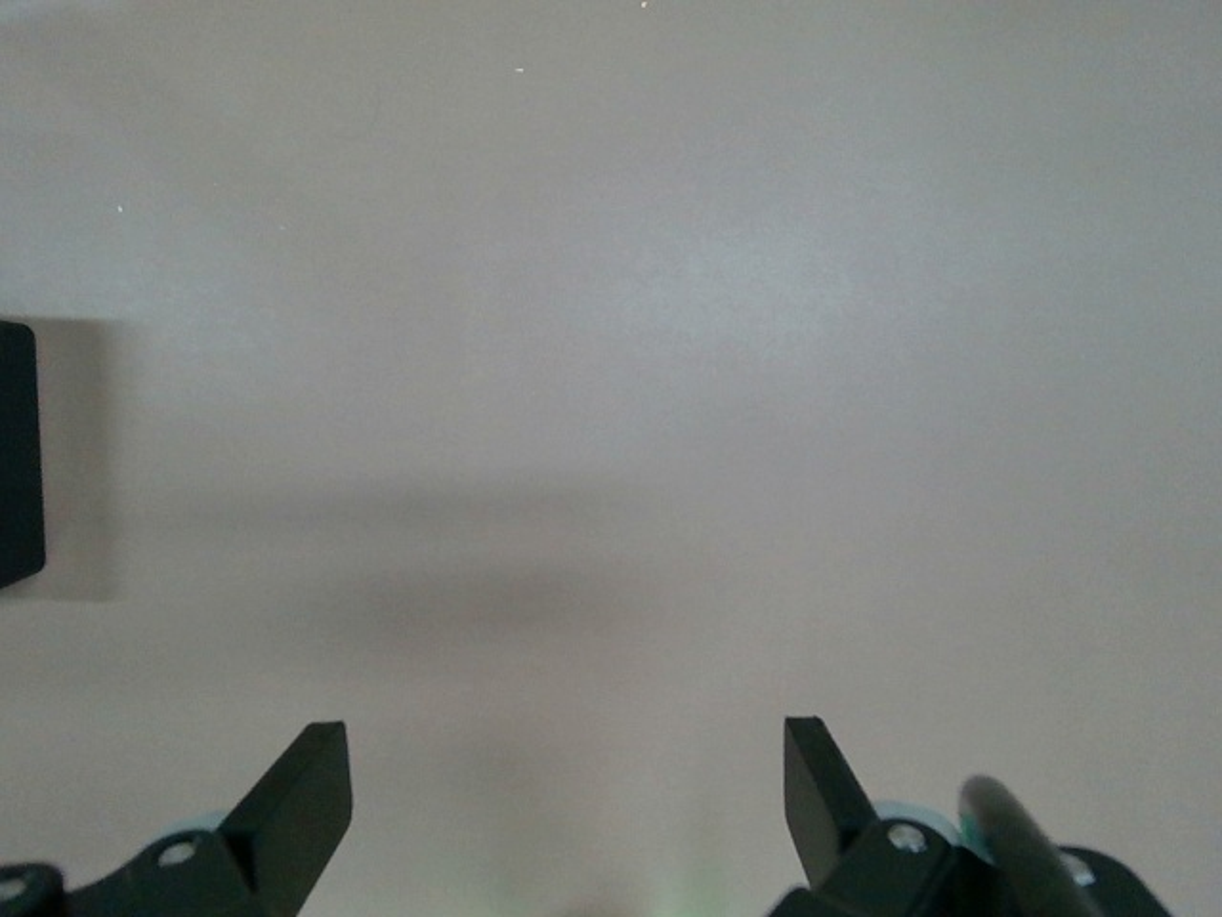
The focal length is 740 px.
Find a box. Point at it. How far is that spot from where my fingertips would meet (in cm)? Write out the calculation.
Where the fingertips would meet: pixel (567, 730), depth ≈ 16.4 cm
Box: pixel (16, 461), depth ≈ 62.8 cm
Ahead = object depth - fingertip depth = 62.8 - 16.4 = 46.4 cm
Right of the fingertips ≈ -50.4 cm
Down from the fingertips ≈ -6.0 cm
Straight-line distance = sqrt(ahead^2 + right^2 + down^2) = sqrt(46.4^2 + (-50.4)^2 + (-6.0)^2) = 68.8 cm
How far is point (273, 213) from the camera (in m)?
0.631
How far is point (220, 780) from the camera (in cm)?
69.8
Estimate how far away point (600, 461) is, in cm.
64.9
